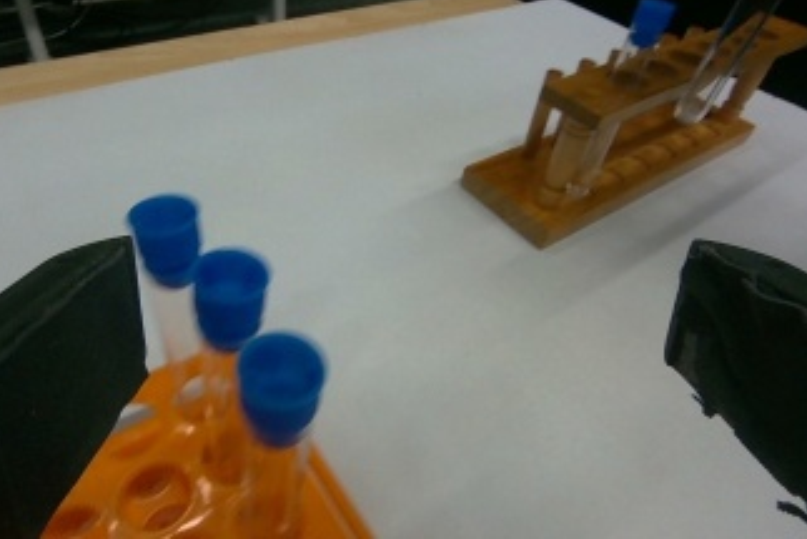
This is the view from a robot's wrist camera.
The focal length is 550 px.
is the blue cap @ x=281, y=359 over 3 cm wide No.
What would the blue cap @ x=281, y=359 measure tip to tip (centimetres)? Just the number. 2.1
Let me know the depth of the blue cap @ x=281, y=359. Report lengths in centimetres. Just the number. 10.0
